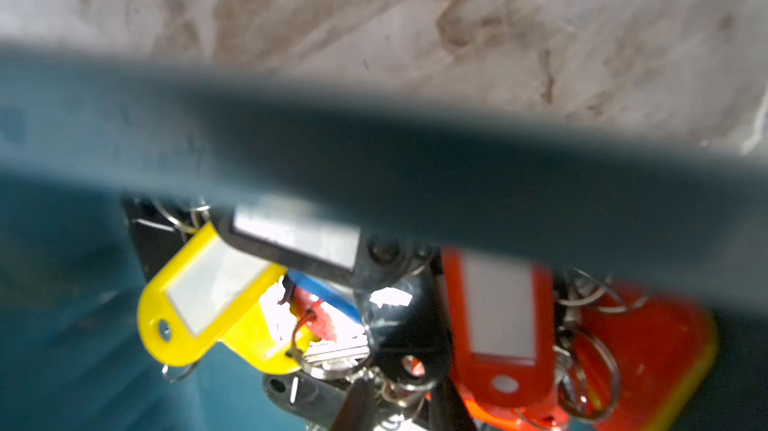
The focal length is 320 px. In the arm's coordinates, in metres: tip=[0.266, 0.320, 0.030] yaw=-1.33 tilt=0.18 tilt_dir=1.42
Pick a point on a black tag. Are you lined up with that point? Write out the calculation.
Black tag: at (411, 362)
Going straight down, the gripper lands at: (405, 394)
Error right in the image ≈ 0.003 m
Error up in the image ≈ 0.021 m
Image right, in the arm's axes = (cos(yaw), sin(yaw)) = (cos(-1.33), sin(-1.33)) = (0.238, -0.971)
Image up, in the arm's axes = (-sin(yaw), cos(yaw)) = (0.971, 0.238)
Move = error right × image right + error up × image up = 0.003 × (0.238, -0.971) + 0.021 × (0.971, 0.238) = (0.021, 0.002) m
Target = tip + move = (0.266, 0.320) + (0.021, 0.002) = (0.287, 0.322) m
Length of the move = √(0.021² + 0.002²) = 0.021 m
Lined up (within 0.02 m)? 0.021 ≥ 0.02, so no
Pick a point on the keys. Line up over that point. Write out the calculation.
Keys: at (497, 337)
Going straight down, the gripper lands at: (405, 394)
Error right in the image ≈ 0.022 m
Error up in the image ≈ 0.032 m
Image right, in the arm's axes = (cos(yaw), sin(yaw)) = (cos(-1.33), sin(-1.33)) = (0.238, -0.971)
Image up, in the arm's axes = (-sin(yaw), cos(yaw)) = (0.971, 0.238)
Move = error right × image right + error up × image up = 0.022 × (0.238, -0.971) + 0.032 × (0.971, 0.238) = (0.036, -0.014) m
Target = tip + move = (0.266, 0.320) + (0.036, -0.014) = (0.302, 0.306) m
Length of the move = √(0.036² + (-0.014)²) = 0.039 m
Lined up already (within 0.02 m)? 0.039 ≥ 0.02, so no
